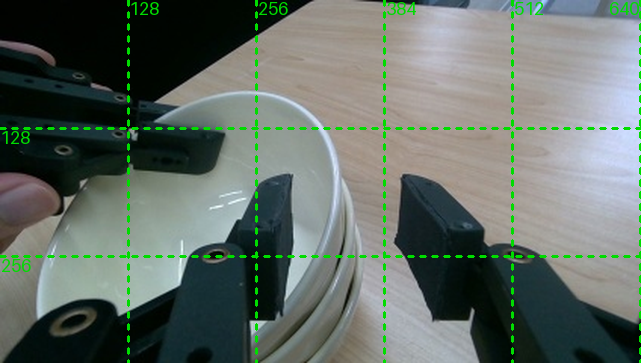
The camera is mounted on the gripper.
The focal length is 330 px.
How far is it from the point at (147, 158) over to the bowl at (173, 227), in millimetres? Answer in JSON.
{"answer_mm": 41}
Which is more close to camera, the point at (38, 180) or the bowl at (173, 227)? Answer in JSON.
{"answer": "point at (38, 180)"}
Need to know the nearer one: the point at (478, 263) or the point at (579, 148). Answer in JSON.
{"answer": "point at (478, 263)"}
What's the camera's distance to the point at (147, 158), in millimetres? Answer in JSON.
{"answer_mm": 148}
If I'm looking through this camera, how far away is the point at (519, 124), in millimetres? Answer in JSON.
{"answer_mm": 276}
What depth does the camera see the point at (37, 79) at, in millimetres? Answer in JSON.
{"answer_mm": 143}
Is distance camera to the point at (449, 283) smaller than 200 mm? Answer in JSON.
{"answer": true}
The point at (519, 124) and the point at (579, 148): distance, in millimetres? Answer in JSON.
{"answer_mm": 47}
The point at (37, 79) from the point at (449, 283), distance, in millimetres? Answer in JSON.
{"answer_mm": 181}
